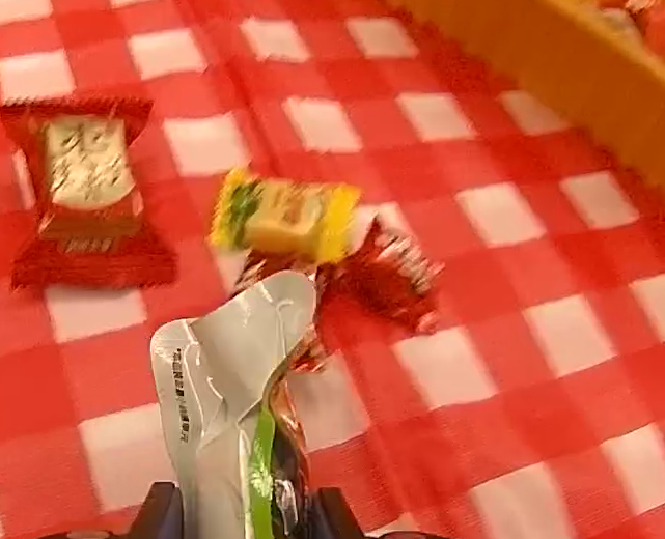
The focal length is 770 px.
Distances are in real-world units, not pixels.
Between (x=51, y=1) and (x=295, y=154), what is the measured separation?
140 millimetres

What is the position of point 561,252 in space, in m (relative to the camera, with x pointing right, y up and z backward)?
(0.090, 0.007, -0.293)

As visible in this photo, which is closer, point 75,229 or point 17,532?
point 17,532

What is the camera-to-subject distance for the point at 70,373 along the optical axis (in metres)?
0.215

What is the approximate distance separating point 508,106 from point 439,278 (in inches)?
4.55

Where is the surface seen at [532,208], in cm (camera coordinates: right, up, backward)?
(8.0, 2.5, -30.3)

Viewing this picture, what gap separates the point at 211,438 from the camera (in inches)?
5.49

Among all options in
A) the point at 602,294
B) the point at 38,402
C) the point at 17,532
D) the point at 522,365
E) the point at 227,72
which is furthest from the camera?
the point at 227,72

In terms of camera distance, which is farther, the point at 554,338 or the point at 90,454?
the point at 554,338

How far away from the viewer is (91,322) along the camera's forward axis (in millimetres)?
227

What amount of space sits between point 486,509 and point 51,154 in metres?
0.169

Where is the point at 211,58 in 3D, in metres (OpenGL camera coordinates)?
(-0.049, 0.088, -0.310)

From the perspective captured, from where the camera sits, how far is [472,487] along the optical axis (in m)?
0.219

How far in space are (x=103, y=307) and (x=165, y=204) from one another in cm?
4.6

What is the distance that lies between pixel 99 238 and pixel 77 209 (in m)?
0.012

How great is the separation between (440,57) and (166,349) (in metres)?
0.245

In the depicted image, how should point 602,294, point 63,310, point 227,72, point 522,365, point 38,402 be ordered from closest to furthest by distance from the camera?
point 38,402
point 63,310
point 522,365
point 602,294
point 227,72

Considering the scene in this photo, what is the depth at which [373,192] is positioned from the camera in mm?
286

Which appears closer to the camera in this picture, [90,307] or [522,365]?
[90,307]

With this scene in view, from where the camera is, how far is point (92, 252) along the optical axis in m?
0.226

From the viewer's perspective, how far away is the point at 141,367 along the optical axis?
221 mm

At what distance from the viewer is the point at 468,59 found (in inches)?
14.02

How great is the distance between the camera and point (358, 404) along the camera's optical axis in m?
0.229
